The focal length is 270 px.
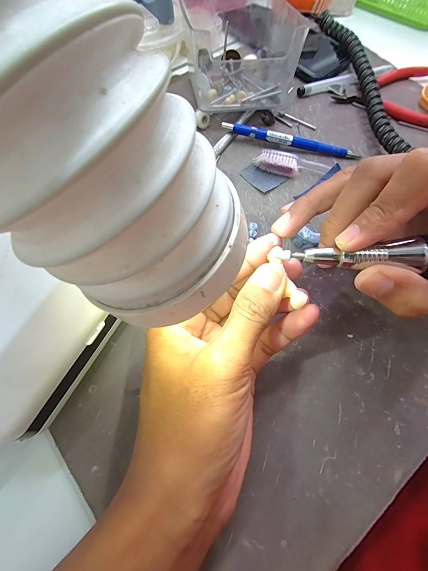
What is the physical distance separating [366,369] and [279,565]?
127 mm

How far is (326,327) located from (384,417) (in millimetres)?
68

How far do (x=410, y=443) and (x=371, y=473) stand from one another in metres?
0.034

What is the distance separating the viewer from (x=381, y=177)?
12.3 centimetres

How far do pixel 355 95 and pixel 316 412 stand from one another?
0.316 metres

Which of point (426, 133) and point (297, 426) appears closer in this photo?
point (297, 426)

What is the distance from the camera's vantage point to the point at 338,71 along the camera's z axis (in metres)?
0.313

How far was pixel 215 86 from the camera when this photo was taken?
255mm

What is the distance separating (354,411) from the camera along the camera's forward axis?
7.11 inches

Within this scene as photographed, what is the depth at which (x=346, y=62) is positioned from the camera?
30.5 cm

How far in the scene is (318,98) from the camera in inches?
11.49

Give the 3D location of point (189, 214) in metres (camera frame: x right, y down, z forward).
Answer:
(-0.006, -0.017, 0.064)

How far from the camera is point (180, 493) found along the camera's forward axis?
4.05 inches

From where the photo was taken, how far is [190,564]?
110mm

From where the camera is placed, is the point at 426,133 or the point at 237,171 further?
the point at 426,133

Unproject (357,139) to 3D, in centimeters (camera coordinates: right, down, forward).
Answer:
(14.5, -14.8, 27.3)

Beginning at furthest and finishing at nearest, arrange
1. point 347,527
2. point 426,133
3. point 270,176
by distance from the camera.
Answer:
point 426,133 → point 270,176 → point 347,527

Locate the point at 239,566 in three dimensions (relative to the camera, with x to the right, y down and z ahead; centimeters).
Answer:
(1.4, 15.4, 14.8)

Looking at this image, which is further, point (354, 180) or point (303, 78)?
point (303, 78)

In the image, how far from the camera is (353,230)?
125 millimetres

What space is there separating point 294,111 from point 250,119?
4.9 cm

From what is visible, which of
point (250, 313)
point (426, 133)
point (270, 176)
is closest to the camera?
point (250, 313)

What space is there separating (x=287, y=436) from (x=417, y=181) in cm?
15.7
